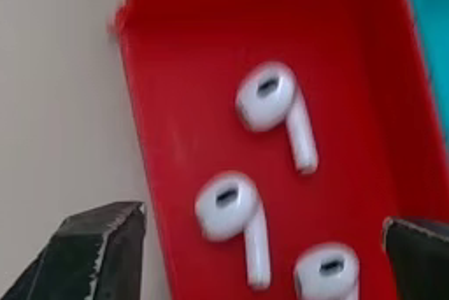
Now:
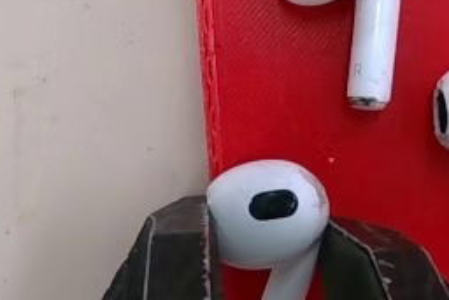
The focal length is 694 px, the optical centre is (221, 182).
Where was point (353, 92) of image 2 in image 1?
[251, 280]
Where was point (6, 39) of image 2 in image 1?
hidden
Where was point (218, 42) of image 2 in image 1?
[175, 265]
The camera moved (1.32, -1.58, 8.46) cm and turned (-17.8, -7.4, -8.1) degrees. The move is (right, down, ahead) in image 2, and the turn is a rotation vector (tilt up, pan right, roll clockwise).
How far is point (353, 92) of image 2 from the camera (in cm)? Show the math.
Same point in image 1: (251, 280)
Lens distortion: small
Corrected for the turn = (251, 280) rotated by (17.8, 7.4, 8.1) degrees = (344, 73)
Parallax in y = 73 − 92 = -19 px
Pixels from centre = 73 − 182 = -109 px
Depth = (focal length × move down − pixels from centre × move ahead) / parallax = (694 × (-1.58) − (-109) × 8.46) / (-19) = (-1096.52 − (-922.14)) / (-19) = -174.38 / (-19) = 9.2 cm
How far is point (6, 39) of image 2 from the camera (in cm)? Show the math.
Same point in image 1: hidden, so can't triangulate
Estimated depth ≈ 10.2 cm
